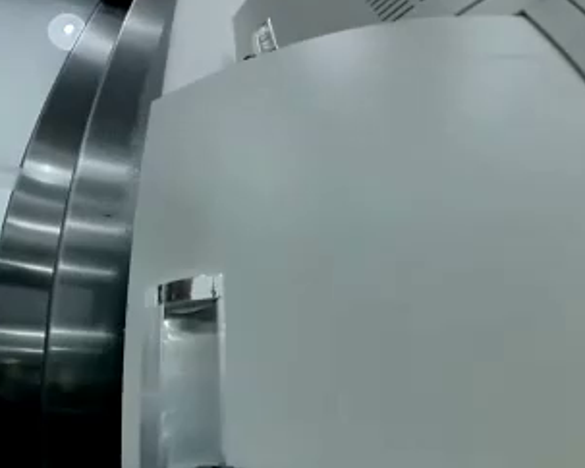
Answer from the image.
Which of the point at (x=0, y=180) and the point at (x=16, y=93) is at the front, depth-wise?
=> That would be the point at (x=0, y=180).
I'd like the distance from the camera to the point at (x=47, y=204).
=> 37.8 cm or so.
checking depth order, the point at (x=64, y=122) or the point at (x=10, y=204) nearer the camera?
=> The point at (x=10, y=204) sits closer.
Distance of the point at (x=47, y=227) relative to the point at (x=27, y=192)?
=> About 7.6 cm.
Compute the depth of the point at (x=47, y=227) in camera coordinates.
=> It's roughly 36.1 cm from the lens.
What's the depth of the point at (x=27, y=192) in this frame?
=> It's roughly 36.5 cm from the lens.
